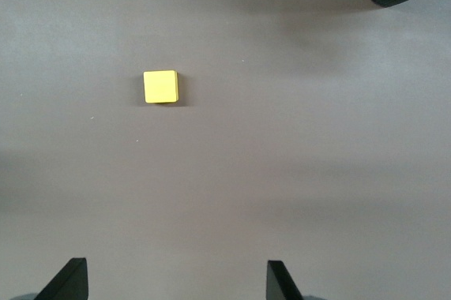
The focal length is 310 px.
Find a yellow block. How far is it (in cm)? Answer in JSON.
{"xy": [160, 84], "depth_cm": 48.7}
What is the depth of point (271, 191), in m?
0.576
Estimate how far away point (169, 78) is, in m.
0.484
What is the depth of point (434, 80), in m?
0.527
